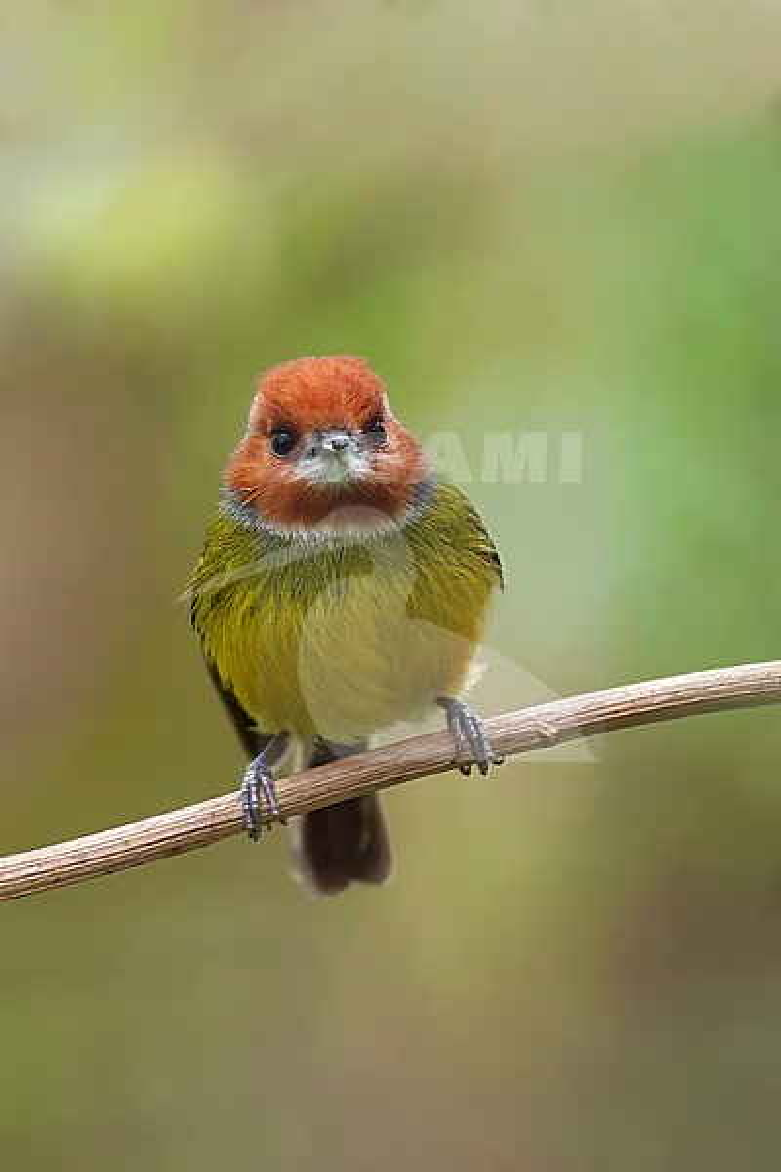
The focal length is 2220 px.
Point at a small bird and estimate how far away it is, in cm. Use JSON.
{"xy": [338, 598], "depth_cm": 32.0}
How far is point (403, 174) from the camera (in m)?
0.328
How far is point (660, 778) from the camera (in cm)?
32.7
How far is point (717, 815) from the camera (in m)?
0.329
